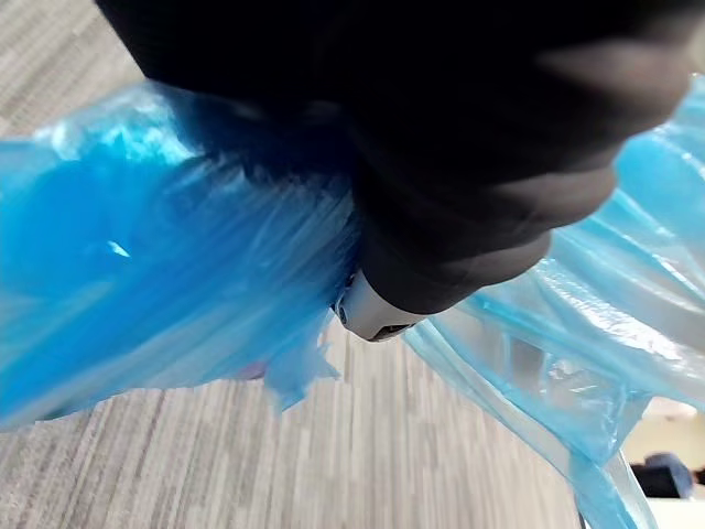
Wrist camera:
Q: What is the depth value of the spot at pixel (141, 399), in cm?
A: Somewhere near 56.0 cm.
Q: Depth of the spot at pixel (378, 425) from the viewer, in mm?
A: I'd estimate 1014 mm.
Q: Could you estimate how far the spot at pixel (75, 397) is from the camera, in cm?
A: Estimated at 13.5 cm.
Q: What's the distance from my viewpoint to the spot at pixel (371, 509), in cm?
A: Roughly 89.7 cm from the viewpoint.
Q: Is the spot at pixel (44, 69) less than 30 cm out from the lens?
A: No
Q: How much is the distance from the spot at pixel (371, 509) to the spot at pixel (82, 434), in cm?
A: About 71.7 cm, straight-line.
